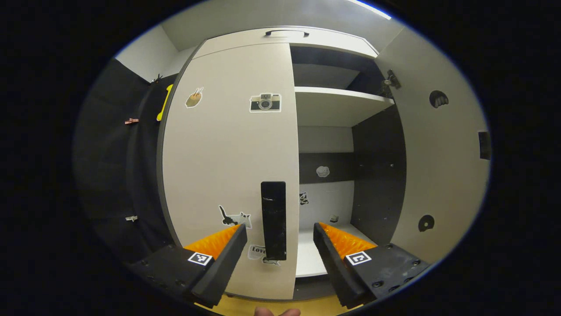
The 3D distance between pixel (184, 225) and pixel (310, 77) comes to 55 centimeters.
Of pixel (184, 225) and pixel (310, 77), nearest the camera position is pixel (184, 225).
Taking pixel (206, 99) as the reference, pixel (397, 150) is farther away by 4 centimeters.
